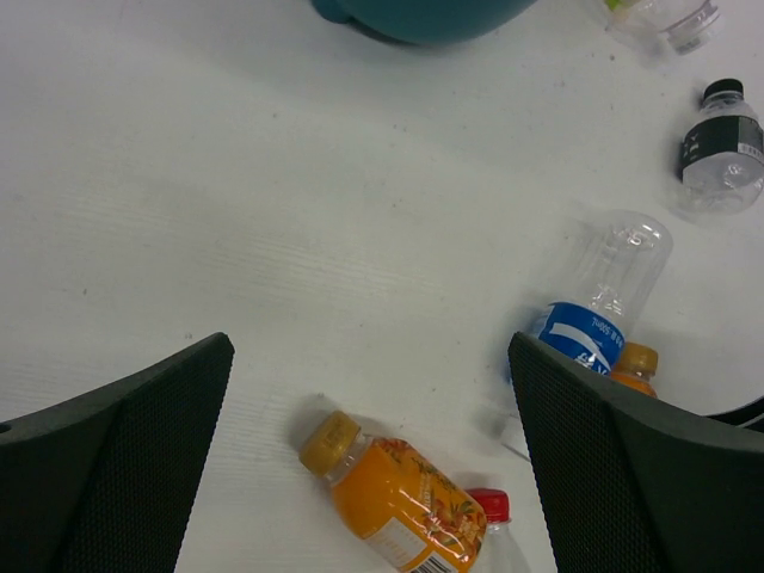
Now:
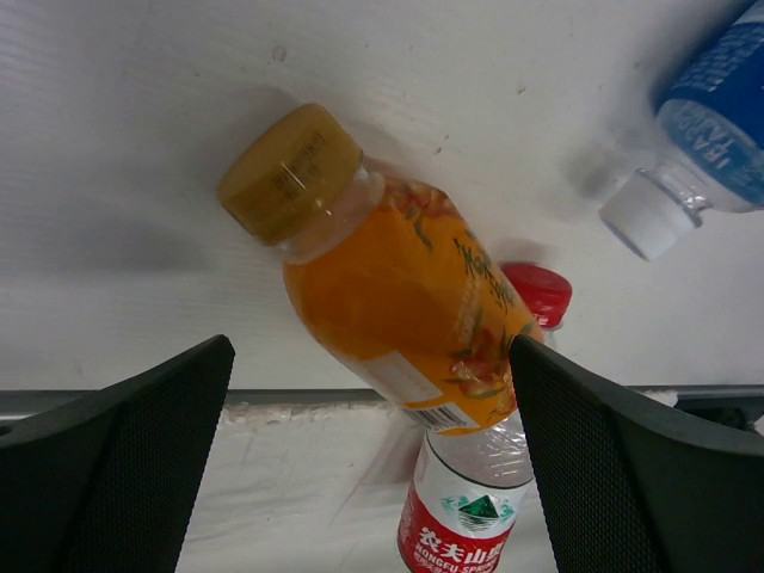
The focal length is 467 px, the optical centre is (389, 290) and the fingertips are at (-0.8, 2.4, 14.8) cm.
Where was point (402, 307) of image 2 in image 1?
[390, 492]
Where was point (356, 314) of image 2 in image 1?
[368, 501]
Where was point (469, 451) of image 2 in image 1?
out of view
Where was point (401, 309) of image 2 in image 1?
[390, 493]
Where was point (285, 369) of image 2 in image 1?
out of view
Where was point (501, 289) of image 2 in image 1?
[446, 482]
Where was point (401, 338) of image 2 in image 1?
[393, 510]
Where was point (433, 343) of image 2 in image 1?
[410, 510]
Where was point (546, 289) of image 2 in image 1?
[490, 496]
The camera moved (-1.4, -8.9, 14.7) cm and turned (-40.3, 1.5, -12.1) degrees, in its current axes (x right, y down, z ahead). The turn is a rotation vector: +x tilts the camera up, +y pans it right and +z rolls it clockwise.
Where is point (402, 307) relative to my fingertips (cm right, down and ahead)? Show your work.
Match in image 1: (390, 492)
Lens distortion: small
With the camera's turn undone = (390, 492) rotated by (40.3, -1.5, 12.1) degrees = (372, 145)
Shift in y = 145 - 307 = -162 px
Pixels from centre = 145 - 290 = -145 px
Depth = (focal length · move down - pixels from centre · move ahead) / shift = (467 · (-8.9) - (-145) · 14.7) / (-162) = (-4156.3 - (-2131.5)) / (-162) = -2024.8 / (-162) = 12.5 cm
Right of the camera = (x - centre x) · depth / focal length = (402 - 389) · 12.5 / 467 = 0.3 cm
Down from the camera = (y - centre y) · depth / focal length = (307 - 290) · 12.5 / 467 = 0.5 cm
From the fingertips = (right, down, depth) - fingertips = (0.3, 0.5, 12.5) - (-0.8, 2.4, 14.8) = (1.1, -1.9, -2.3) cm
Between the fingers? no
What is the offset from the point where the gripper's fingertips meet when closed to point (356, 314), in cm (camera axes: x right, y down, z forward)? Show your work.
Match in image 1: (368, 501)
Lens distortion: small
With the camera's turn undone = (368, 501) rotated by (40.3, -1.5, 12.1) degrees = (350, 149)
Shift in y = 149 - 314 = -165 px
Pixels from centre = 149 - 290 = -141 px
Depth = (focal length · move down - pixels from centre · move ahead) / shift = (467 · (-8.9) - (-141) · 14.7) / (-165) = (-4156.3 - (-2072.7)) / (-165) = -2083.6 / (-165) = 12.6 cm
Right of the camera = (x - centre x) · depth / focal length = (356 - 389) · 12.6 / 467 = -0.9 cm
Down from the camera = (y - centre y) · depth / focal length = (314 - 290) · 12.6 / 467 = 0.6 cm
From the fingertips = (right, down, depth) - fingertips = (-0.9, 0.6, 12.6) - (-0.8, 2.4, 14.8) = (-0.1, -1.8, -2.2) cm
Between the fingers? no
